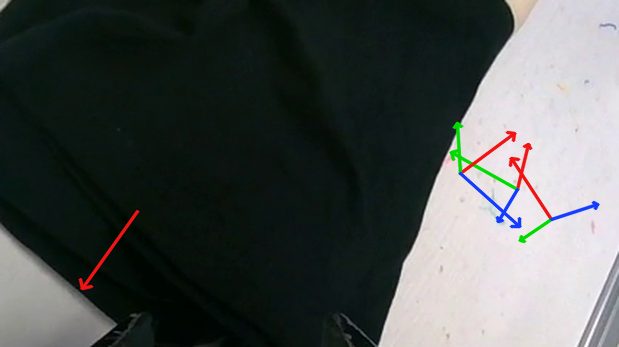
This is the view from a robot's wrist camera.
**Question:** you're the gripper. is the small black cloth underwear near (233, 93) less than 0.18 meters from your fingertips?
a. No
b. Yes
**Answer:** b

